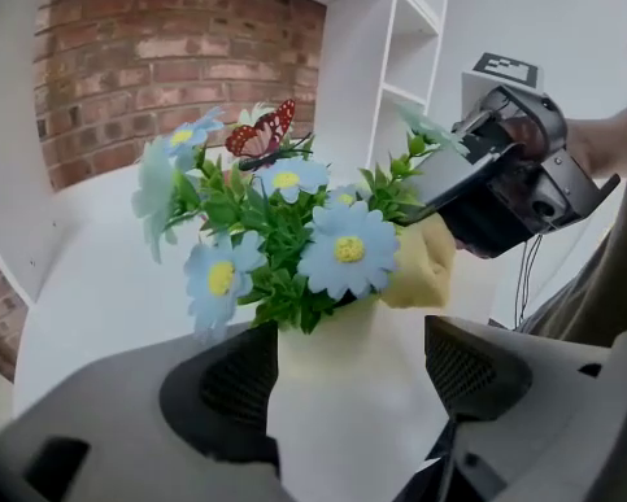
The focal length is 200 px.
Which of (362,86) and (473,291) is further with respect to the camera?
(362,86)

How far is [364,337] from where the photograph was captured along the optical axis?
17.5 cm

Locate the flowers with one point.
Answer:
(287, 238)

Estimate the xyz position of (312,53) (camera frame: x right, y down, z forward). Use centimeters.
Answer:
(-3.6, -62.8, 45.1)

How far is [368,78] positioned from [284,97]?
0.286m

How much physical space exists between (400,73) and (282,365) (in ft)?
2.714

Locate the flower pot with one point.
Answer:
(352, 427)

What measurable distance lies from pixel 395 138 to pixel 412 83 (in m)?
0.205

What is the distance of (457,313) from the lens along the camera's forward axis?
19.0 cm

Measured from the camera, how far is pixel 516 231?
0.352ft

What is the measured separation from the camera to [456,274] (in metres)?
0.242

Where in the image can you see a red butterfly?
(261,134)

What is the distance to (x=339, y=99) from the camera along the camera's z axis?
426mm

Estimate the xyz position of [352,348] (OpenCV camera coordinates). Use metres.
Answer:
(0.032, 0.088, 0.168)

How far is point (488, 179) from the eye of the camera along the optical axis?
107 millimetres

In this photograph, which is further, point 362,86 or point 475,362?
point 362,86

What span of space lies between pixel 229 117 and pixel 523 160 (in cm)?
62.1

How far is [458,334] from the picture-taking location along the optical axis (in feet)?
0.188

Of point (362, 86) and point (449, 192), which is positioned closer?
point (449, 192)

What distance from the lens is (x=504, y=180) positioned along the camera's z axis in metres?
0.104
